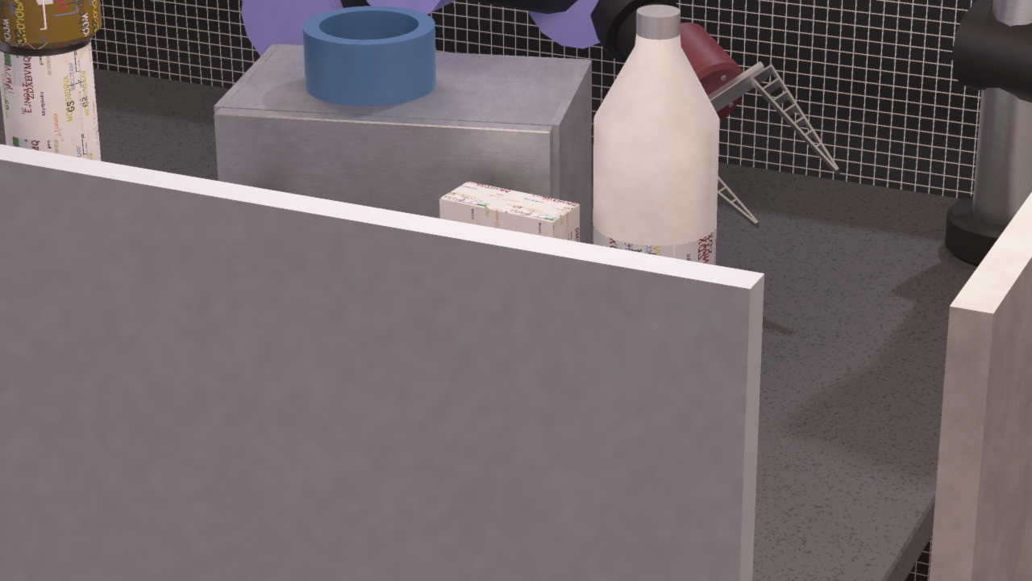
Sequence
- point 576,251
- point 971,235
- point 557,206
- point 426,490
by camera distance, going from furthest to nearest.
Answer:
point 971,235
point 557,206
point 426,490
point 576,251

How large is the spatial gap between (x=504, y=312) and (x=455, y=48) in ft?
4.246

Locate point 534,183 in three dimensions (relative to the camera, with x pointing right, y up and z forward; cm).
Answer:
(1.4, 7.8, 166.7)

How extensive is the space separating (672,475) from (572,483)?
57 mm

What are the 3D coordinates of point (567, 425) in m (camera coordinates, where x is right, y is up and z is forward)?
(0.026, -0.068, 1.143)

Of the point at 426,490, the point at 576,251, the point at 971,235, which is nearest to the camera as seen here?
the point at 576,251

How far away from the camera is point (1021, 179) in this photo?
1.917 meters

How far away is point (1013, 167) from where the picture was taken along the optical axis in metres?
1.913

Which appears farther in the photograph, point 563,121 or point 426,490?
point 563,121

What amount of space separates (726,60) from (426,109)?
310mm

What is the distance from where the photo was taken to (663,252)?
1586 millimetres

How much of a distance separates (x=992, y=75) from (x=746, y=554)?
33.81 inches

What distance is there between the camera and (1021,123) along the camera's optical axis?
1.898 m

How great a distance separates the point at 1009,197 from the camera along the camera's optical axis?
192.4 centimetres

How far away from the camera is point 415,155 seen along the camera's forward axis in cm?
167.6

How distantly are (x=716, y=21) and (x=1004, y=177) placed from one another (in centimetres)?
43.7

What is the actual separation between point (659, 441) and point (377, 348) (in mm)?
159

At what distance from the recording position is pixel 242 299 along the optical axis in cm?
120.2

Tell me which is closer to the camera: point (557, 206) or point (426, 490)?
point (426, 490)

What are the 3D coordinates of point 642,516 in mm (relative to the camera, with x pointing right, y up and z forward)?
(64, -113, 1143)

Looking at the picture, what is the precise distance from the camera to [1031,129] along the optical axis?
190.1 cm

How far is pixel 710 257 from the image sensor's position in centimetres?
161.3
